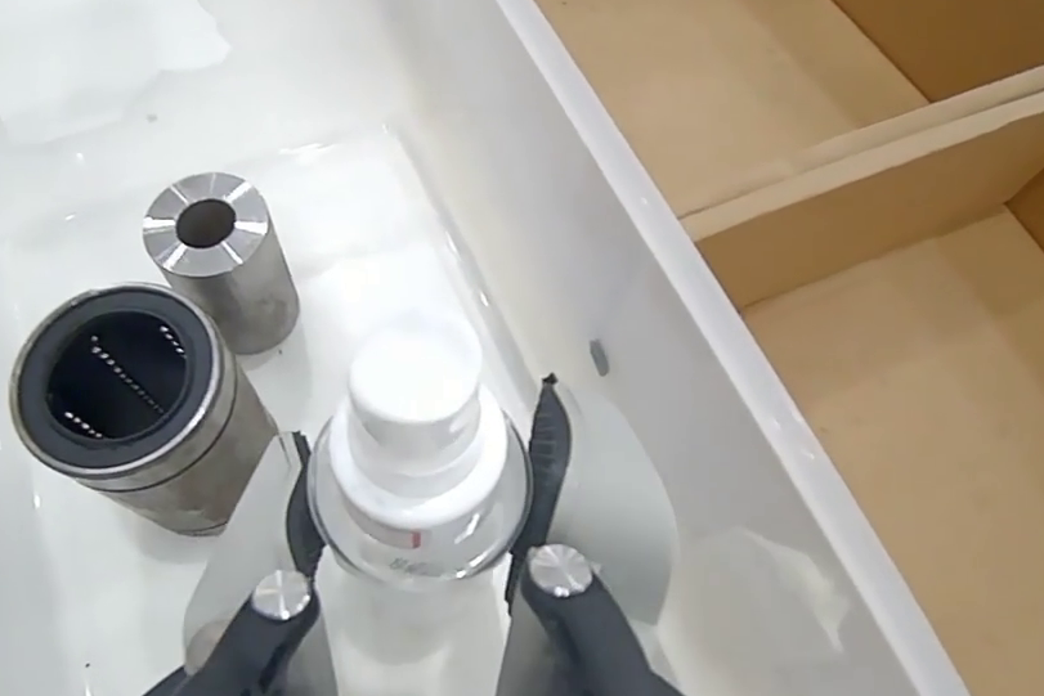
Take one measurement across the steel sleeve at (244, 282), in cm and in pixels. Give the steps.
True size ≈ 5.9 cm
Opposite edges: (175, 181), (283, 339)
Size in pixels = √((283 - 175)² + (339 - 181)²) = 191 px
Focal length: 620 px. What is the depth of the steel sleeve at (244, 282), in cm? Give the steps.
Depth = focal length · true size / size in pixels = 620 · 5.9 / 191 = 19.2 cm
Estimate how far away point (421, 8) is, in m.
0.198
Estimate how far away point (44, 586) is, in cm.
19.5
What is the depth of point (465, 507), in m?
0.091
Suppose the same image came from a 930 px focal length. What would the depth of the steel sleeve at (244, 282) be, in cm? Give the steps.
Depth = focal length · true size / size in pixels = 930 · 5.9 / 191 = 28.7 cm
